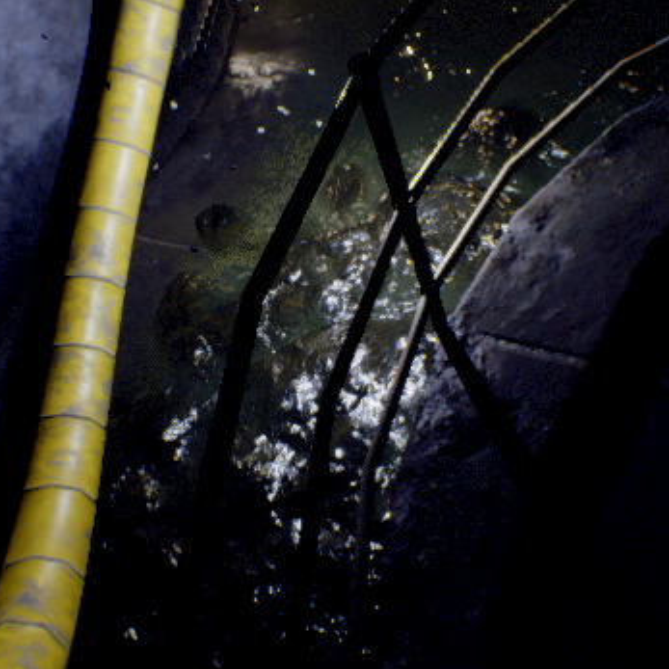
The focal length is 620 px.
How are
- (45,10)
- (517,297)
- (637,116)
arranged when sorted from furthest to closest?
1. (45,10)
2. (637,116)
3. (517,297)

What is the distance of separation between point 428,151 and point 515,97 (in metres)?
0.86

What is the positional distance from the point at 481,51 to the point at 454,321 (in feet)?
11.2

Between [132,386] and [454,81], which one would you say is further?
[454,81]

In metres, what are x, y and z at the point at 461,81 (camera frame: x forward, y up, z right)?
(4.92, 2.00, 0.99)

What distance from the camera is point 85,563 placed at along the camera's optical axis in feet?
9.89

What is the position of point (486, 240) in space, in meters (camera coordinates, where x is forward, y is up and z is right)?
(3.64, 0.55, 0.87)

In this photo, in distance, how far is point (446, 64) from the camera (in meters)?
5.10

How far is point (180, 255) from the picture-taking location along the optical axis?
4481 mm

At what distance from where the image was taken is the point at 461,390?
238 centimetres

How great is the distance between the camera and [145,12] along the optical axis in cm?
383

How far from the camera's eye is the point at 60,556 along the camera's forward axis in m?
2.88

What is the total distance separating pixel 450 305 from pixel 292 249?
1.16 m

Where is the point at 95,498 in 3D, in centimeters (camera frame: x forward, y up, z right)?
(332, -90, -132)

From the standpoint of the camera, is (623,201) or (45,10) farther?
(45,10)

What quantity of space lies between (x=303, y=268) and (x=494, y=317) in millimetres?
1757

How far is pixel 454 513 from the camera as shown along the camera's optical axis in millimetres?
2145

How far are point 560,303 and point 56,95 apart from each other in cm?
349

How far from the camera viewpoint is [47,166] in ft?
13.5

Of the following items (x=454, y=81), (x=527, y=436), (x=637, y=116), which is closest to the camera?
(x=527, y=436)

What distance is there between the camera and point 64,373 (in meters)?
3.55

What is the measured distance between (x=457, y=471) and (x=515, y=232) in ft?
3.60

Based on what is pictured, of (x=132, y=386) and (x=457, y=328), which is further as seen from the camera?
(x=132, y=386)
